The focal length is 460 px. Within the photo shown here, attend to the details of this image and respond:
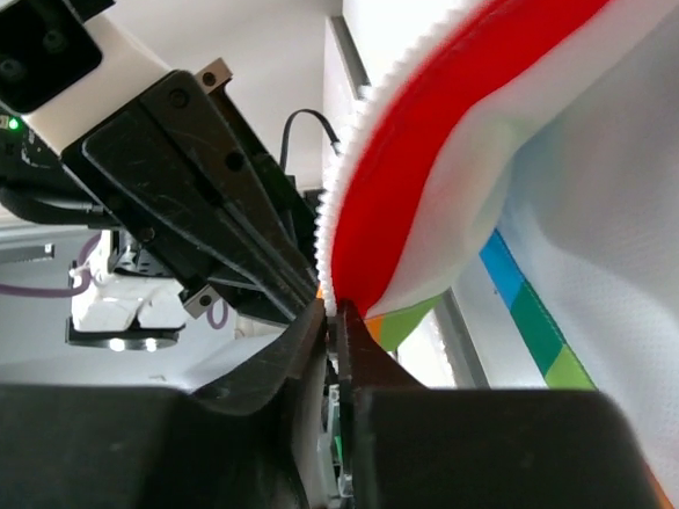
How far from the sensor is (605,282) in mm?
138

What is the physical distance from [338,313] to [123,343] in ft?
1.485

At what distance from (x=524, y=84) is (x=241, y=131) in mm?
123

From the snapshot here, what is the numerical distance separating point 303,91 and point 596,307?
55.3cm

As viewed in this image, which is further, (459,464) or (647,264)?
(647,264)

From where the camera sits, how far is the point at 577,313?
0.154 metres

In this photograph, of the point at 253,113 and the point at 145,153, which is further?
the point at 253,113

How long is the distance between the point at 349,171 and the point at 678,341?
0.312 feet

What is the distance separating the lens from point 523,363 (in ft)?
0.644

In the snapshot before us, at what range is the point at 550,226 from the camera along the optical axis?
0.536 feet

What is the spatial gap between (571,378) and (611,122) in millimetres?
89

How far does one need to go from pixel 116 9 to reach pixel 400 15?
362 mm

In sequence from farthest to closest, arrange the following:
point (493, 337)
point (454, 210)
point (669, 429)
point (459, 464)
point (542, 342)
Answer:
point (493, 337) → point (542, 342) → point (454, 210) → point (669, 429) → point (459, 464)

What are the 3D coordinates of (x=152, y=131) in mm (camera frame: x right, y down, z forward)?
(-68, -45, 165)

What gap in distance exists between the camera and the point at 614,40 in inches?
4.39

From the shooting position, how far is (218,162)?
0.562ft

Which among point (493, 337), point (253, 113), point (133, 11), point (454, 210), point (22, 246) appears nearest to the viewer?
point (454, 210)

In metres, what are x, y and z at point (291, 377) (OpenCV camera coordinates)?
(-0.009, 0.022, 0.083)

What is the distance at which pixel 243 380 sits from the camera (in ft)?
0.268

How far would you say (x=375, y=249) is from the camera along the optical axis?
0.139 meters

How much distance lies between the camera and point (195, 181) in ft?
0.569

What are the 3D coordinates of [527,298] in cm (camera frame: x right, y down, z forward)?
(7.8, 1.8, 18.5)

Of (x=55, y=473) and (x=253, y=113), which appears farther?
(x=253, y=113)
